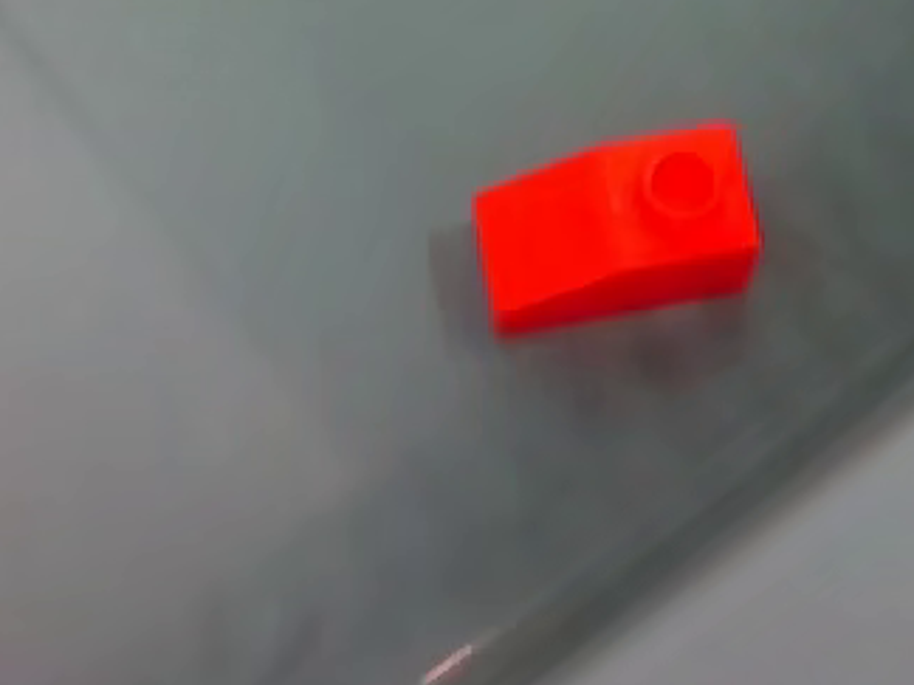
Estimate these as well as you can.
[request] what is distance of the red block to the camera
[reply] Roughly 19.3 cm.
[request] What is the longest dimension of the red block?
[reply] Roughly 3.3 cm.
